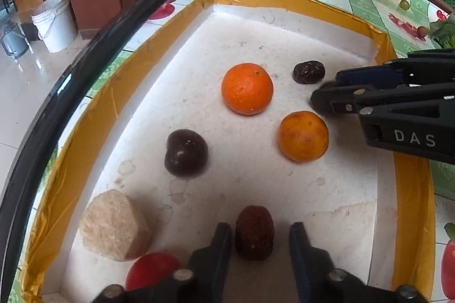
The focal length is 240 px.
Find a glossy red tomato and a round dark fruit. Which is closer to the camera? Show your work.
Glossy red tomato: at (151, 267), depth: about 9.0 cm
Round dark fruit: at (185, 159), depth: about 12.1 cm
Depths: 9.0 < 12.1
Closer to the camera: glossy red tomato
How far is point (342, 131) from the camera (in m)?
0.169
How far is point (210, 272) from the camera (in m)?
0.078
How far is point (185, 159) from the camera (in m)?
0.121
